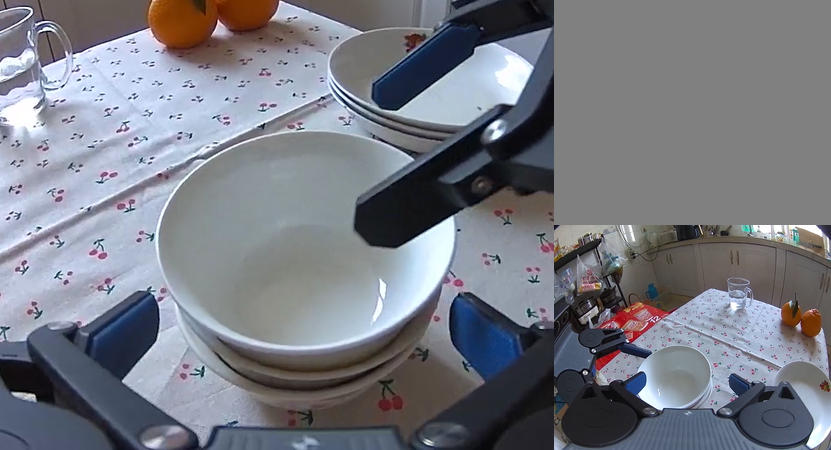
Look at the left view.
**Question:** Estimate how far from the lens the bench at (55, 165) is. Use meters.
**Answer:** The distance between the lens and the bench at (55, 165) is 0.357m.

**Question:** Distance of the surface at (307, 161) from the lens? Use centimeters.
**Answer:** The z-distance from the camera to the surface at (307, 161) is 20.8cm.

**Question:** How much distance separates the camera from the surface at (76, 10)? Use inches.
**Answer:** In camera coordinates, the surface at (76, 10) has a depth of 41.4in.

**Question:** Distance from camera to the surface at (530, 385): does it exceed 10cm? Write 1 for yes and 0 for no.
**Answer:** 0

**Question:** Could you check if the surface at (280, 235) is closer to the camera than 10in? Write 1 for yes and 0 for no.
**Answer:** 1

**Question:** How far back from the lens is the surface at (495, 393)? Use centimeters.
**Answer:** The estimated depth of the surface at (495, 393) from the camera is 7.1cm.

